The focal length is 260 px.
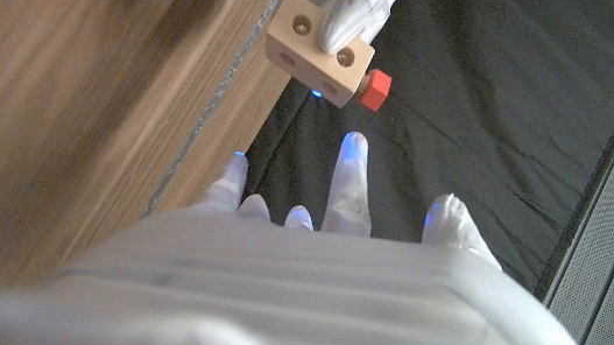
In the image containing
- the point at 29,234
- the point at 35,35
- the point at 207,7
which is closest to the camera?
the point at 35,35

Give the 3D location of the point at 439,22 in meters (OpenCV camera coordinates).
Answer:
(0.332, -0.343, 0.650)

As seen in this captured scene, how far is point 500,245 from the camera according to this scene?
0.62 metres

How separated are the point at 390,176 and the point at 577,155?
20.24 inches

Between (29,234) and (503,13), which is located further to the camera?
(503,13)

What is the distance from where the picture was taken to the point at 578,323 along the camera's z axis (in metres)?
1.01

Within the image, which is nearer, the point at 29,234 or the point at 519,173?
the point at 29,234

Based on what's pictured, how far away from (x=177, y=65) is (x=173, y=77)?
0.01 metres

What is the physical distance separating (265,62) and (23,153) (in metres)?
0.33

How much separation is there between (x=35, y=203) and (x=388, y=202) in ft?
1.88

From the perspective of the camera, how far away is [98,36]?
17.4cm

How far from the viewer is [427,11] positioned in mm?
650

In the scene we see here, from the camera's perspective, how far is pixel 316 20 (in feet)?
0.50

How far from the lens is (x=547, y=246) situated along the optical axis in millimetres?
630

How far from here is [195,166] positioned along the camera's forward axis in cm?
39.9

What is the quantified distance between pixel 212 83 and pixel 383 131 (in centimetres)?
42.4

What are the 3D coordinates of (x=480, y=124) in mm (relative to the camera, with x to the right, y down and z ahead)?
(439, -112, 640)

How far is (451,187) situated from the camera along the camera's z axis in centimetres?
62.5

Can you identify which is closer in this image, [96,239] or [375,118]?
[96,239]

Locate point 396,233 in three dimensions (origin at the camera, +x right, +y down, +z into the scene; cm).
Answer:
(21.7, 13.7, 61.0)

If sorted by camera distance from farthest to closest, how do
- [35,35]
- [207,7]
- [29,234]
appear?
[207,7]
[29,234]
[35,35]

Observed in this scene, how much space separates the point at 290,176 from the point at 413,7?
488 millimetres

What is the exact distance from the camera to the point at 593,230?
1.04 metres
